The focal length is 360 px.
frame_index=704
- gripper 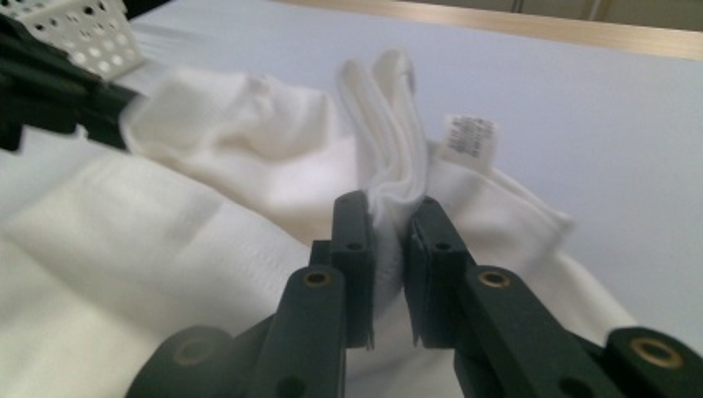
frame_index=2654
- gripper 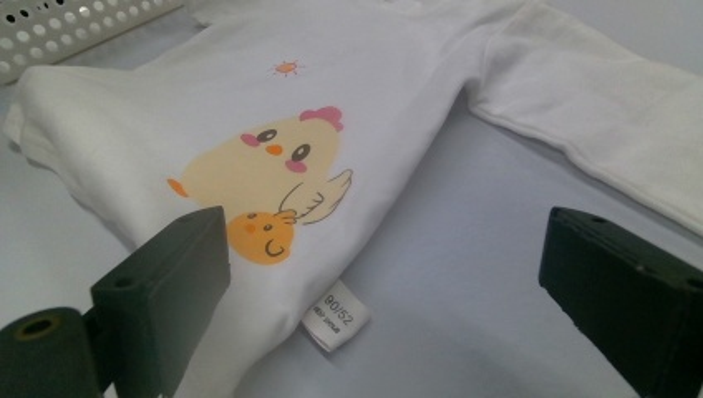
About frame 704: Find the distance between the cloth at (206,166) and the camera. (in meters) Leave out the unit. 0.182
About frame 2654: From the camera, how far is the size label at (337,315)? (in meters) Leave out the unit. 0.145
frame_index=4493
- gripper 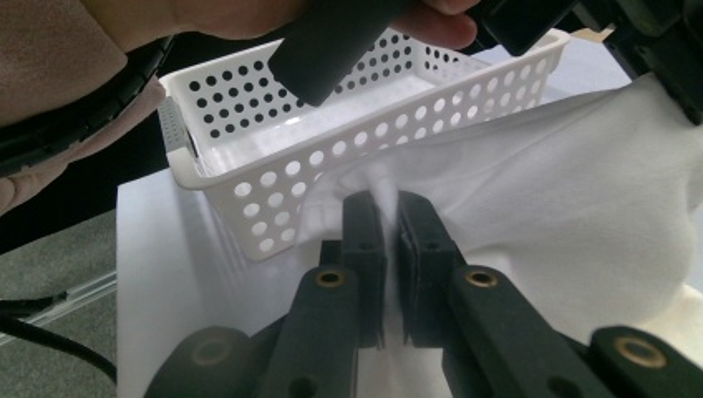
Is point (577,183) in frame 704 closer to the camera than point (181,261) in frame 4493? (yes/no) yes
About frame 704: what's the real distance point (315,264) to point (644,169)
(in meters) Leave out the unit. 0.209
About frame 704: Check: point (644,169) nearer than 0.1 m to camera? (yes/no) no
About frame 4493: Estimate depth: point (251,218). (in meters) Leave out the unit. 0.196
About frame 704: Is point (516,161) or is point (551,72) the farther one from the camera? point (551,72)
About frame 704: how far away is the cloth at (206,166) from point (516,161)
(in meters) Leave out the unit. 0.175
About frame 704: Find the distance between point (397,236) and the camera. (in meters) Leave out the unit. 0.095
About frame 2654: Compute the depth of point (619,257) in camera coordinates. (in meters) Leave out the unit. 0.069
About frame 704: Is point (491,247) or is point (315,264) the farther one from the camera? point (491,247)
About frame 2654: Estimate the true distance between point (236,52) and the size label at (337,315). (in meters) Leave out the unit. 0.262
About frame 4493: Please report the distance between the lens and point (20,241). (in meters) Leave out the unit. 1.122
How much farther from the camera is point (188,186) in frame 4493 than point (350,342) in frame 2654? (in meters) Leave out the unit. 0.032
